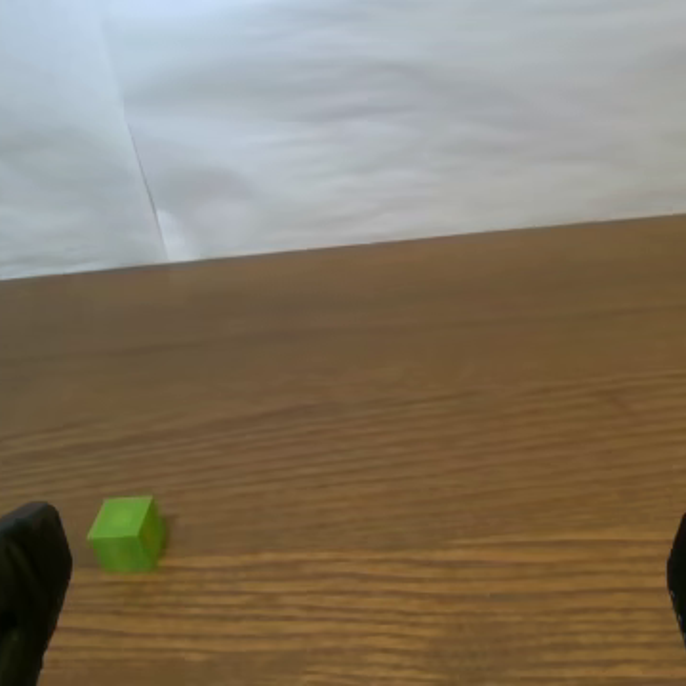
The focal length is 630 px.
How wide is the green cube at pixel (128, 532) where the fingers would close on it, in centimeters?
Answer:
3.7
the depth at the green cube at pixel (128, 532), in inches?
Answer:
12.3
